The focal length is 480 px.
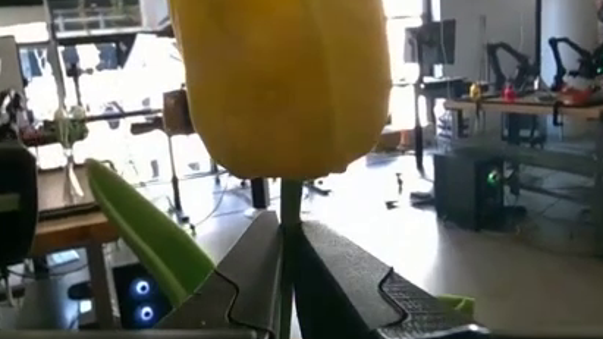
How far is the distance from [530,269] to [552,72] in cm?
162.8

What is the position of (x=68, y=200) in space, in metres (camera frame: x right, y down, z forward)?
(-0.768, 0.102, 1.491)

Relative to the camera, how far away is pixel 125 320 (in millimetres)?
1913

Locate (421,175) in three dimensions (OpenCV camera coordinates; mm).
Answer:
(1055, 47, 4373)

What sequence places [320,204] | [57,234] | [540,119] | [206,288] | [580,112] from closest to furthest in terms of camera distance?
[206,288] → [57,234] → [580,112] → [540,119] → [320,204]

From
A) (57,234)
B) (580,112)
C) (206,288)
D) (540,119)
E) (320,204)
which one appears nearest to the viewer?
(206,288)

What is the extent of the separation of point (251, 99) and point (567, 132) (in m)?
3.26

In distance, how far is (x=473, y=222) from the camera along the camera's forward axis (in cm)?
329.7

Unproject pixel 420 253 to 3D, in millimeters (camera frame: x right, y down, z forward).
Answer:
(719, 511, 3035)

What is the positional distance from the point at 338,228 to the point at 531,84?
1.71 metres

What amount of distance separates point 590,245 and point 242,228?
2.17 m

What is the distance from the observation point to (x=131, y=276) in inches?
74.62

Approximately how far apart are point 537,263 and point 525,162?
2.136 ft

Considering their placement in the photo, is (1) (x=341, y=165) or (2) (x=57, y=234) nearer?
(1) (x=341, y=165)

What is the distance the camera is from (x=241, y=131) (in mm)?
84

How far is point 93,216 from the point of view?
1.37m

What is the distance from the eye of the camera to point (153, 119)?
4.01 meters

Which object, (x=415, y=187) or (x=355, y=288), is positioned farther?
(x=415, y=187)

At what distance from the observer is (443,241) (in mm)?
3193

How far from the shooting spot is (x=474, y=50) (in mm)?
4084

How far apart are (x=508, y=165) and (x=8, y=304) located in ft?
10.26

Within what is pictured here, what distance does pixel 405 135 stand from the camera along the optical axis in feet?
14.98

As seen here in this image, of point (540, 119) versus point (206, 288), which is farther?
point (540, 119)
